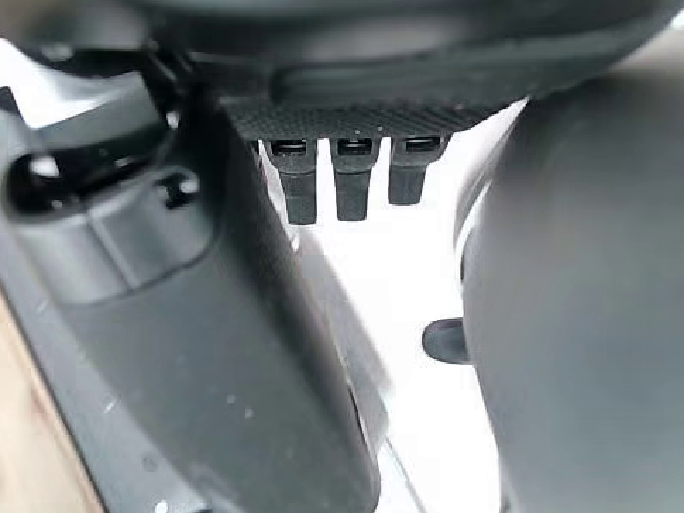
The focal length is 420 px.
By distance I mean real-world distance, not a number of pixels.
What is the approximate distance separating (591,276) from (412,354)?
569 mm

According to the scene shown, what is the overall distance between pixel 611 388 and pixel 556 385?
0.037 feet

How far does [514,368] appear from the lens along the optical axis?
0.10 metres

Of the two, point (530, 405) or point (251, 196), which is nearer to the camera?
point (251, 196)

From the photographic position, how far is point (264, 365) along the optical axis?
7.2 cm

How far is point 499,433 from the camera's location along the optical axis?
4.10 inches

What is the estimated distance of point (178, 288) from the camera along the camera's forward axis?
0.193ft

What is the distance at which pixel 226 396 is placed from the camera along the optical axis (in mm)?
72

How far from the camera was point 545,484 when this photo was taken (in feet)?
0.29

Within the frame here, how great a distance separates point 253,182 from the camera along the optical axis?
0.226 feet

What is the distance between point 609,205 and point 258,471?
9.0cm

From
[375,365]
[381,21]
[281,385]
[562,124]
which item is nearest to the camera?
[381,21]

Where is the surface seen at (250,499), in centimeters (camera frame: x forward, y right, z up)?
(8.9, -2.0, -5.2)

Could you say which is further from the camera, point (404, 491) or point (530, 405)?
point (404, 491)

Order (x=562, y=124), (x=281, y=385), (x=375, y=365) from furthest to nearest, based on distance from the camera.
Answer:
1. (x=375, y=365)
2. (x=562, y=124)
3. (x=281, y=385)

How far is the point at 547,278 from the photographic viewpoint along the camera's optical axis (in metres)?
0.10

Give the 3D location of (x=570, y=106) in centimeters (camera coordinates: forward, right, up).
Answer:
(10.7, 5.3, 3.5)

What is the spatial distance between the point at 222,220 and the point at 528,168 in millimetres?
84

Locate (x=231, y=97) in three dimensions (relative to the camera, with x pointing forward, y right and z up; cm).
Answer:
(6.5, -1.7, 2.5)

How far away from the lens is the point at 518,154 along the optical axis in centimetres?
11.7

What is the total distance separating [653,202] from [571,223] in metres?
0.01

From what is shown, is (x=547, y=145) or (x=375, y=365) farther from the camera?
(x=375, y=365)

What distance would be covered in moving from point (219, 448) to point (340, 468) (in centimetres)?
3.0
